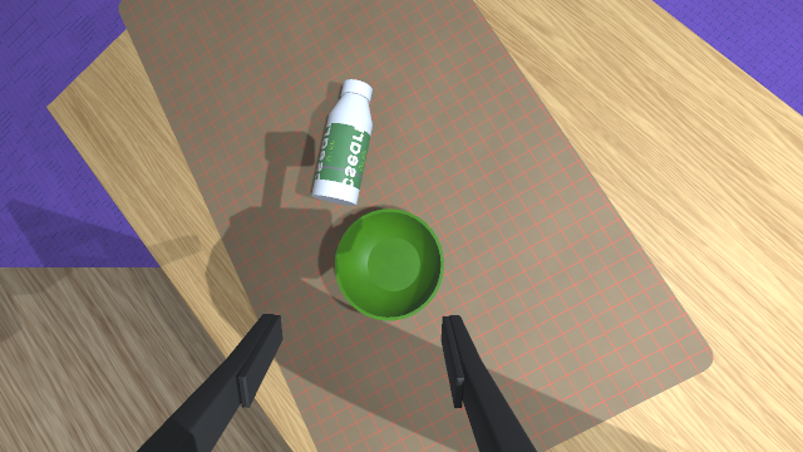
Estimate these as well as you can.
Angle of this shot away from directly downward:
11°
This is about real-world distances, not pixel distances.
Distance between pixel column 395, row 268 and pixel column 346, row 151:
122 mm
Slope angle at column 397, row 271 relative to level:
0°
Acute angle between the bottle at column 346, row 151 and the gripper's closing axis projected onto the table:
80°
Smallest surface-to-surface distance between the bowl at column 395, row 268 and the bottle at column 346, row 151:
18 mm
